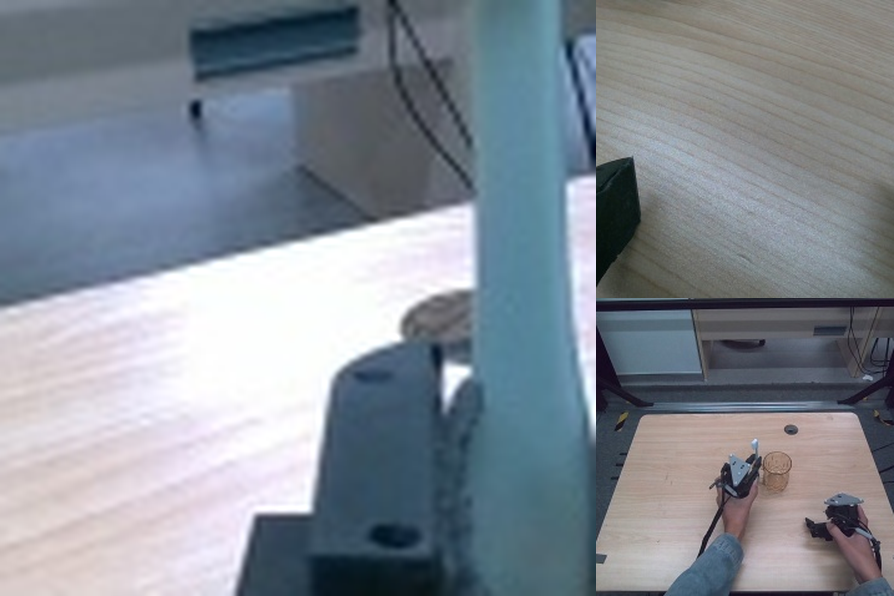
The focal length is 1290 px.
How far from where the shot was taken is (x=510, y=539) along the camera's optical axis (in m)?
0.091

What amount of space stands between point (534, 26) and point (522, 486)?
1.27 inches

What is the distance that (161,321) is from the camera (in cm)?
39.0

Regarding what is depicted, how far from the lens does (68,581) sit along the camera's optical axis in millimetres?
276

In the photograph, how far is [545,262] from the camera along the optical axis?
0.289 ft

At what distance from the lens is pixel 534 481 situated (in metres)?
0.091

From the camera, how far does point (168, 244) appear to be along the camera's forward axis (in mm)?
2143

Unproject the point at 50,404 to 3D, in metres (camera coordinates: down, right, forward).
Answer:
(0.029, -0.066, 0.349)

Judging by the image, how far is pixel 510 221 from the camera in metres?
0.088

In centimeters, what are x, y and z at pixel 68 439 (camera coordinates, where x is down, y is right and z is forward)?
(3.7, -5.8, 33.1)

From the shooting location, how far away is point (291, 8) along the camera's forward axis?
1630mm

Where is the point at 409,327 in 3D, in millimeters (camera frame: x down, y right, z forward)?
(9, 33, 375)

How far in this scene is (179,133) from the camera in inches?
104.22
